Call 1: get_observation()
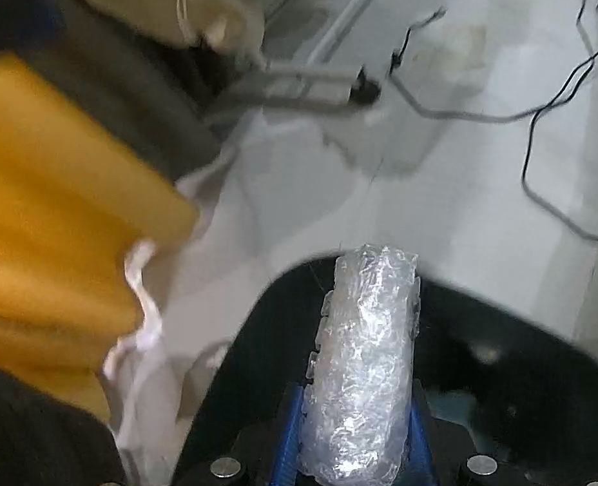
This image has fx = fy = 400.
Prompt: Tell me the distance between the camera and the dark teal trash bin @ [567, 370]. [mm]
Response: 149 millimetres

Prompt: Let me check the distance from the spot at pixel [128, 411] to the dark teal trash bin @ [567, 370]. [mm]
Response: 636 millimetres

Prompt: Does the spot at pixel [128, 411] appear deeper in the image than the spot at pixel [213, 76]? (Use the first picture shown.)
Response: no

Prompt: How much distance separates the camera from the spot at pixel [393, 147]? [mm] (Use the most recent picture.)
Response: 565 millimetres

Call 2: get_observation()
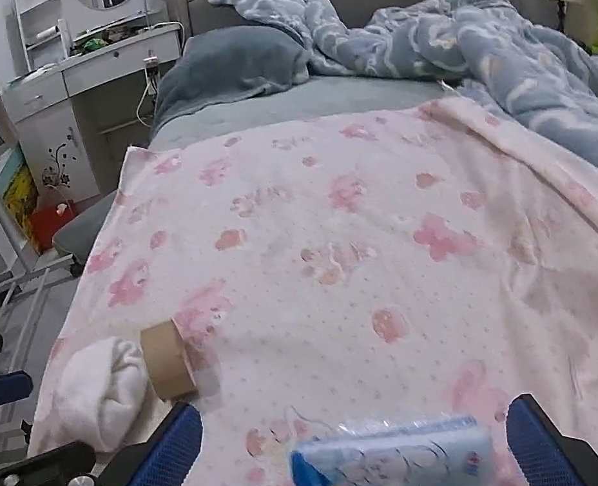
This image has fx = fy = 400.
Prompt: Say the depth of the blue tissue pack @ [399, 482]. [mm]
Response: 119 millimetres

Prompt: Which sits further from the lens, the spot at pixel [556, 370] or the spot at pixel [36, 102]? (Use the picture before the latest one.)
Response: the spot at pixel [36, 102]

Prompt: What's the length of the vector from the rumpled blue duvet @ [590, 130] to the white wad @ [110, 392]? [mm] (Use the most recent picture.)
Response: 423 millimetres

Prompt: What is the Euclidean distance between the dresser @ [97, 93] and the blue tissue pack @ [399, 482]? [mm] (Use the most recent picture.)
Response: 1820 millimetres

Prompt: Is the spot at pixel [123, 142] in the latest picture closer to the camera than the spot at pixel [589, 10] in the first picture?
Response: no

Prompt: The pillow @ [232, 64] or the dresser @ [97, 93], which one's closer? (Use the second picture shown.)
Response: the pillow

